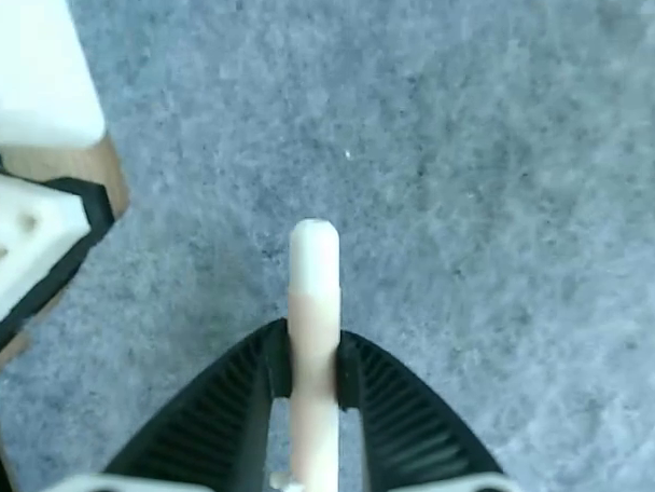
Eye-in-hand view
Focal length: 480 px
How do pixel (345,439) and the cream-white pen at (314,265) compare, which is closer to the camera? cream-white pen at (314,265)
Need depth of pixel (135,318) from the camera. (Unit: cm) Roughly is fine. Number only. 13
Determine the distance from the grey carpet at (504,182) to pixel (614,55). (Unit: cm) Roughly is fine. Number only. 5
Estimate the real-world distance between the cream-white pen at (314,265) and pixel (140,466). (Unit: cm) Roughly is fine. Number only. 5
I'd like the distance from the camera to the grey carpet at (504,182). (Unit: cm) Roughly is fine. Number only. 13
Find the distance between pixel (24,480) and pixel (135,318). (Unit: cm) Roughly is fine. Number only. 6
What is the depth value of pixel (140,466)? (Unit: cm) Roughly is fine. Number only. 8
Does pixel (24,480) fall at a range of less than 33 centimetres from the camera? yes
